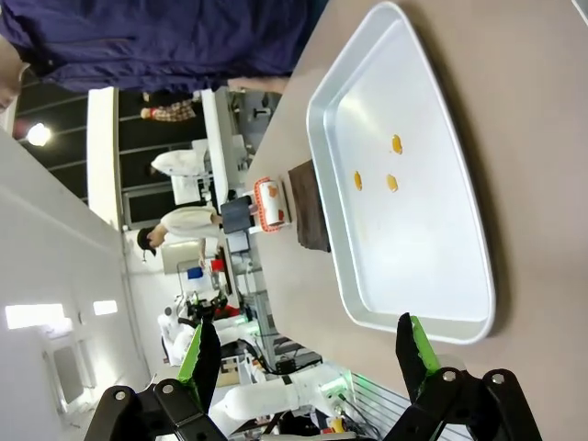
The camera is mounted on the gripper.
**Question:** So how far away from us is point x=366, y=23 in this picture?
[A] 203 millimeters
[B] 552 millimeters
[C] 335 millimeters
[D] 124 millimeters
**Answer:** [C]

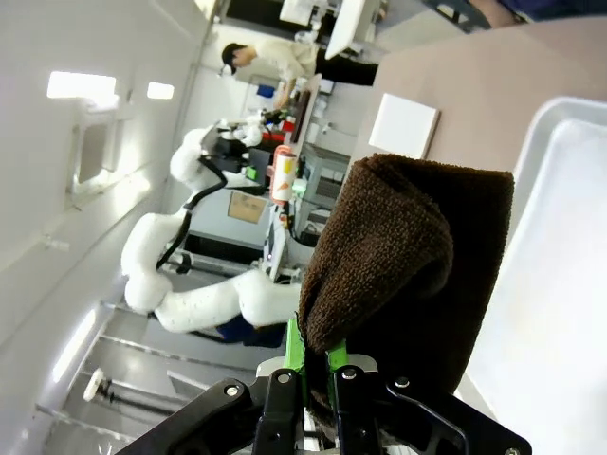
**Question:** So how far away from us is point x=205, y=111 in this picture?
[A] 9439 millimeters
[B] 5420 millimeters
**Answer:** [B]

